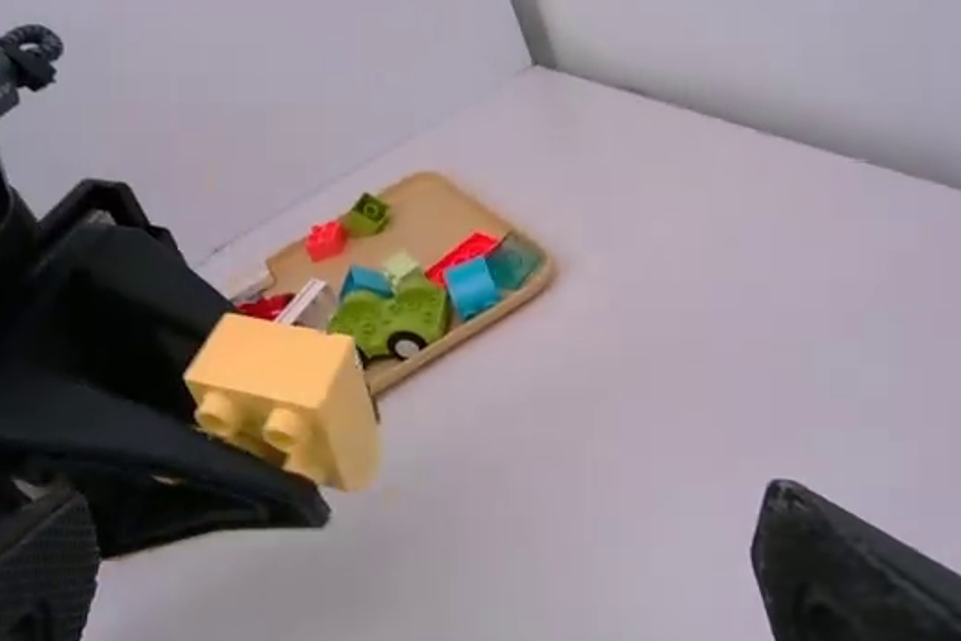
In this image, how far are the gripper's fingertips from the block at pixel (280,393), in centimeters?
About 6.2 cm straight-line.
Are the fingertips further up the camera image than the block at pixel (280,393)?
No.
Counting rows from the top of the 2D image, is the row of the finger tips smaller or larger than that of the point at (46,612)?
The row number is smaller for the finger tips.
